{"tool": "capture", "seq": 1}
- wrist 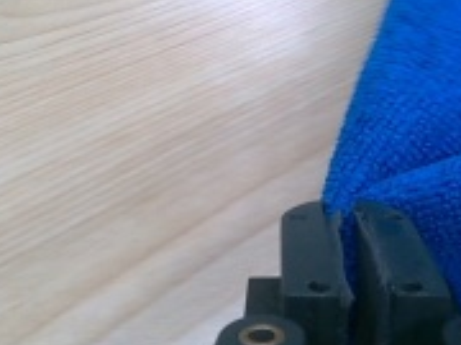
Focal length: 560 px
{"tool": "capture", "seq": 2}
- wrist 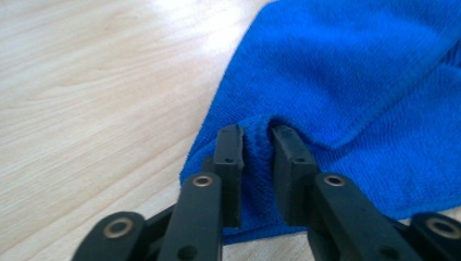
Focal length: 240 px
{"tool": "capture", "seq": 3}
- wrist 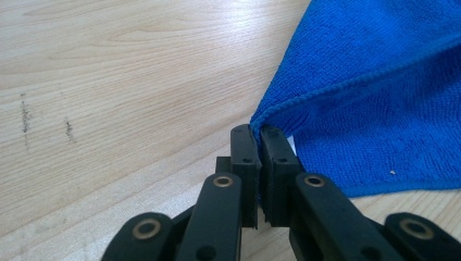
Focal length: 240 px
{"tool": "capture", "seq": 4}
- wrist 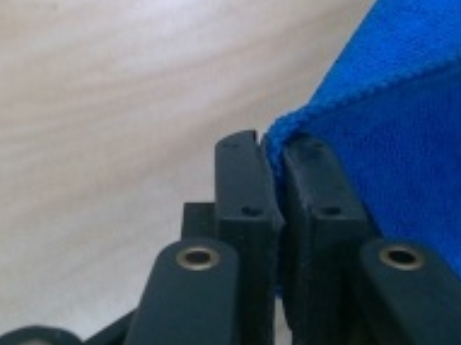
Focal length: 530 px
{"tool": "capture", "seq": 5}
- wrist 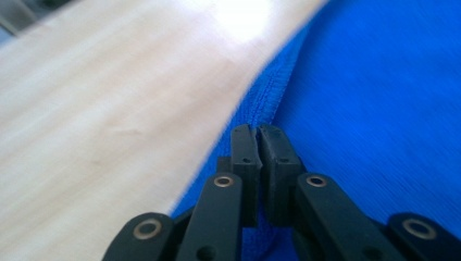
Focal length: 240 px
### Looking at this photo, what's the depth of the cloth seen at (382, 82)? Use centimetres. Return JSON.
{"answer_cm": 11.1}

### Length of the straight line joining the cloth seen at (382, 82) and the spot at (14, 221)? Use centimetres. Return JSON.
{"answer_cm": 20.8}

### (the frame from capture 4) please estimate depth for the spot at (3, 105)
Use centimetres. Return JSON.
{"answer_cm": 21.3}

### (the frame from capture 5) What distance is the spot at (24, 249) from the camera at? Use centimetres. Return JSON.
{"answer_cm": 12.3}

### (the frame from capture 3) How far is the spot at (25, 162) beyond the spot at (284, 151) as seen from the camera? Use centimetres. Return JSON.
{"answer_cm": 3.8}

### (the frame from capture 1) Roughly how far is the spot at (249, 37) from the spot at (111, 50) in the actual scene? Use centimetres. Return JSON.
{"answer_cm": 4.1}

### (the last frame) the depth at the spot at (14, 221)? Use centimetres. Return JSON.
{"answer_cm": 13.2}

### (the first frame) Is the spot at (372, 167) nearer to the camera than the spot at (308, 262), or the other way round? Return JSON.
{"answer": "spot at (308, 262)"}

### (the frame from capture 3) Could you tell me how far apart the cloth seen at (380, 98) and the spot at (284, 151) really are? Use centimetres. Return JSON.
{"answer_cm": 9.4}

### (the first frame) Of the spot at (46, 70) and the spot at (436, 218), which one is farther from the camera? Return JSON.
{"answer": "spot at (46, 70)"}

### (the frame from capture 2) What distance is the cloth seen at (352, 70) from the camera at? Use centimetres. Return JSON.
{"answer_cm": 11.3}

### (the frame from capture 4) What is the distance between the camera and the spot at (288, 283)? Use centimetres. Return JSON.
{"answer_cm": 8.9}

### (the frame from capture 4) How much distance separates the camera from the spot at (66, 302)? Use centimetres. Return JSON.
{"answer_cm": 17.3}

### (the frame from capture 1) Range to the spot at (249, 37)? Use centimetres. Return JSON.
{"answer_cm": 17.1}

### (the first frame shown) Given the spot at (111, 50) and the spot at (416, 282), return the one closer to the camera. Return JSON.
{"answer": "spot at (416, 282)"}

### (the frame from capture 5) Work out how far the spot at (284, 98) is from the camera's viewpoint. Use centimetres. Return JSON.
{"answer_cm": 12.1}

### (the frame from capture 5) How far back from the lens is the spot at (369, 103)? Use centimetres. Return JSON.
{"answer_cm": 10.5}

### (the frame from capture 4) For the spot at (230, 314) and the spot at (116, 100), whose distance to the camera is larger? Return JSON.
{"answer": "spot at (116, 100)"}

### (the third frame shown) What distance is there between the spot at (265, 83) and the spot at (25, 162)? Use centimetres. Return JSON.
{"answer_cm": 14.1}

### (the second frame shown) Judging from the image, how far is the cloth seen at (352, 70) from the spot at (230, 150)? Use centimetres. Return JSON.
{"answer_cm": 7.6}

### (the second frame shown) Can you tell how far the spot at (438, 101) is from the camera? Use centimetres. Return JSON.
{"answer_cm": 10.9}

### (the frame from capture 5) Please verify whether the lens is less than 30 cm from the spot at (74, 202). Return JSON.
{"answer": true}

